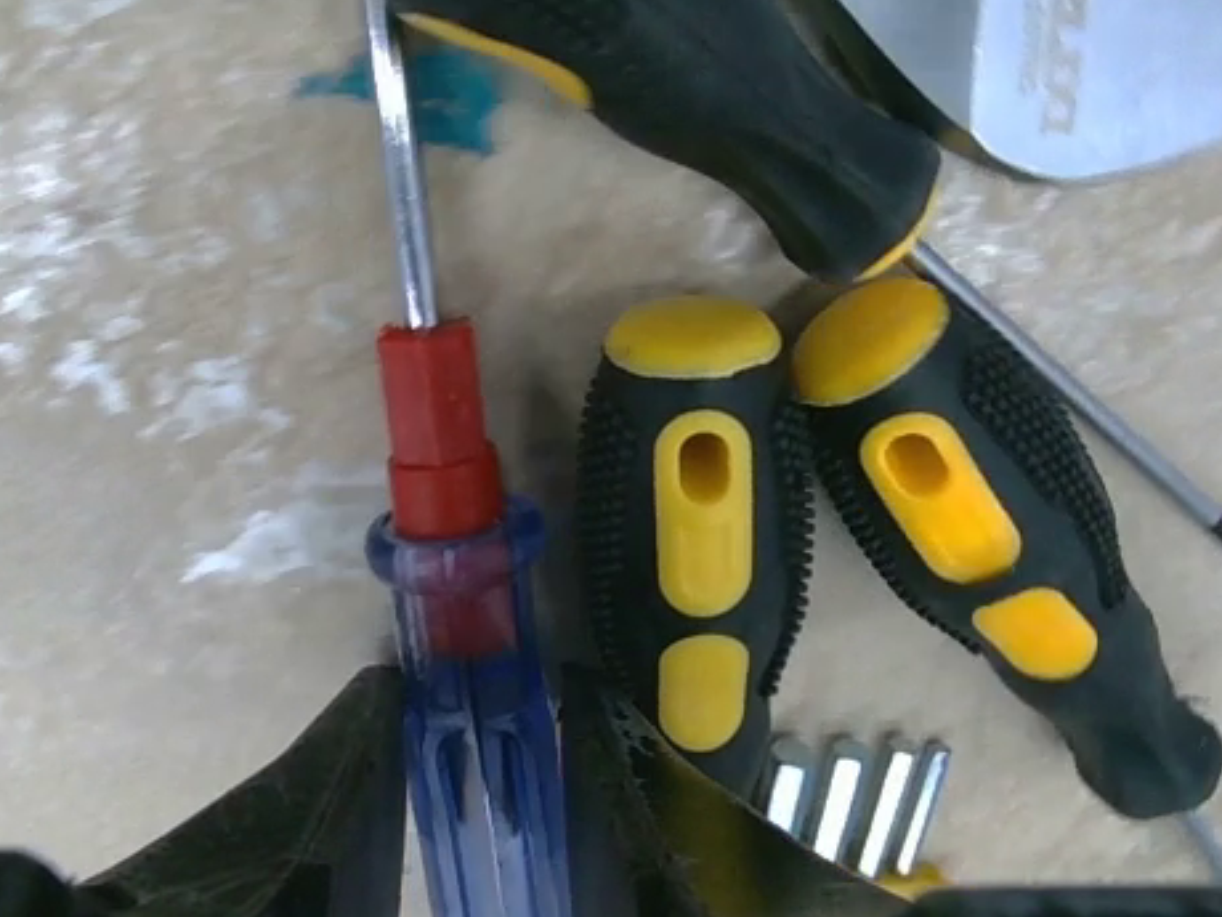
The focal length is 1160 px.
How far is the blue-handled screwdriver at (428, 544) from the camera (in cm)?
13.2
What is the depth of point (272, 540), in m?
0.143
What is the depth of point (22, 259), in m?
0.127
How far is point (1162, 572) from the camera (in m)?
0.152
